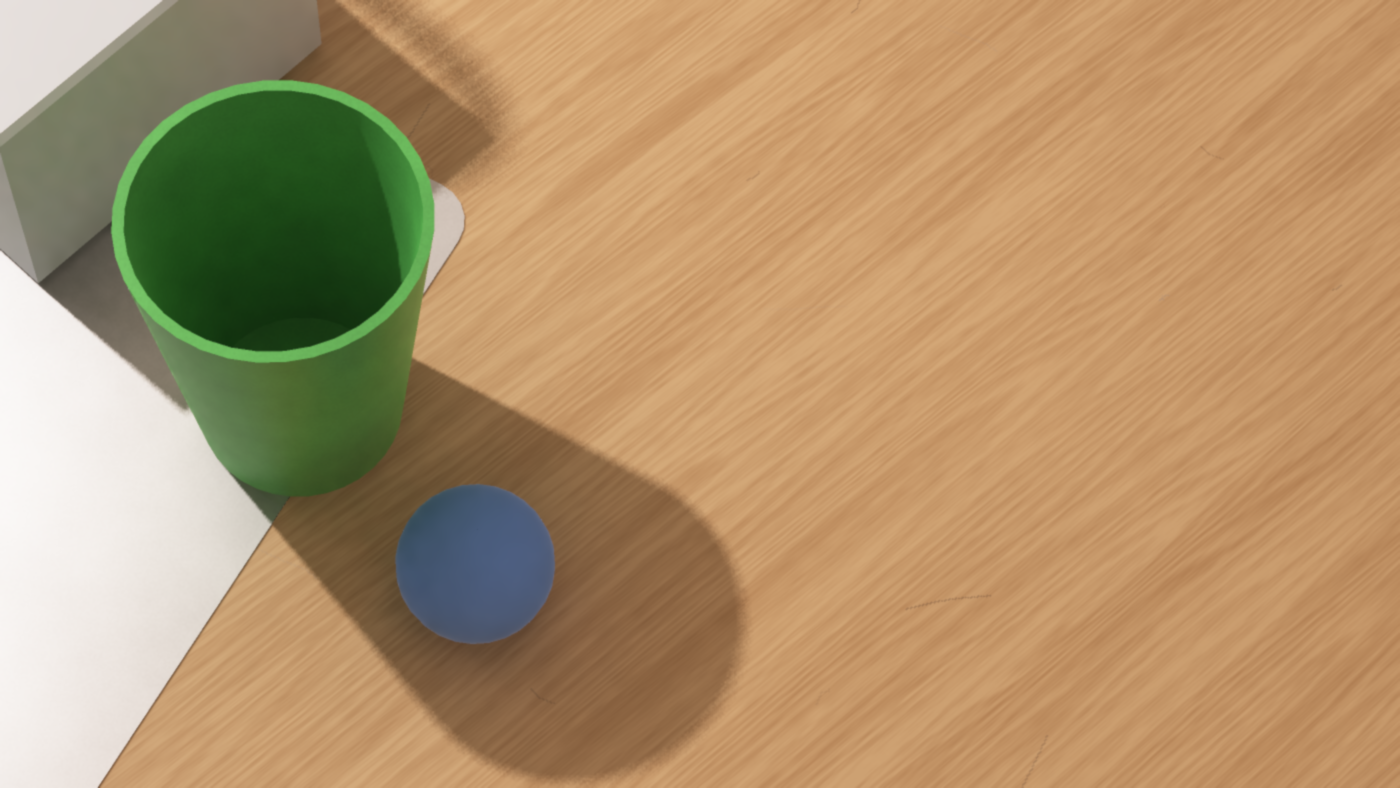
- Need depth of point (266, 55) from the camera. (in inches) No need to be exact.
= 38
- Find the depth of point (453, 193). (in inches) No need to be exact.
= 38
- What is the Euclidean distance between the ball at (475, 563) and the cup at (281, 268) (inches)? No need to be exact.
= 4
- I need the actual distance from point (134, 67) to point (729, 486), not the on-screen one. (in inches) No need to be exact.
= 8
- Range to the cup at (281, 268) (inches)? No need to be exact.
= 36
- how far away is the ball at (475, 563) from the camera in this shot
(in inches) No need to be exact.
= 35
- What distance is there between point (261, 125) and point (554, 30) (inches)? No need to be exact.
= 6
